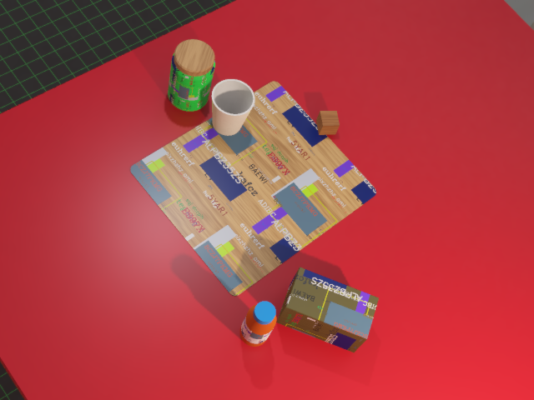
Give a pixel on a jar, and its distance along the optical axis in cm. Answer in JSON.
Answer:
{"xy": [191, 75], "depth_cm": 127.2}

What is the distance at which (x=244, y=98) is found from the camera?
1.33m

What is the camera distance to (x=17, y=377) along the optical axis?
3.682 ft

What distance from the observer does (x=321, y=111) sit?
137.6cm

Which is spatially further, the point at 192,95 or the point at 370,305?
the point at 192,95

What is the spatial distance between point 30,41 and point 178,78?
3.662ft

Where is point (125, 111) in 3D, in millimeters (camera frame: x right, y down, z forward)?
(-233, -147, 1343)

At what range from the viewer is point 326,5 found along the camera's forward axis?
1523 mm

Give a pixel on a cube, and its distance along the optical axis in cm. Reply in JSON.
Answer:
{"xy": [327, 122], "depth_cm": 136.7}

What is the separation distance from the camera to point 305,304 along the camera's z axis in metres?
1.17

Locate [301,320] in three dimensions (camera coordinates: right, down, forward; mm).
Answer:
(50, 175, 1184)

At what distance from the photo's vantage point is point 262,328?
113.8 cm

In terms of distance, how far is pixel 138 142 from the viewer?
132.1 centimetres

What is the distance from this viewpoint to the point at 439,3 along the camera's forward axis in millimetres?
1576

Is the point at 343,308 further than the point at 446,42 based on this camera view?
No

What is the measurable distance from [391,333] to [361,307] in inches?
3.90

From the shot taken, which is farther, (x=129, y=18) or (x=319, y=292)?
(x=129, y=18)

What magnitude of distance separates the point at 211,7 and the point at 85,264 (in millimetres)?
1378

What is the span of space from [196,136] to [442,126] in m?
0.44
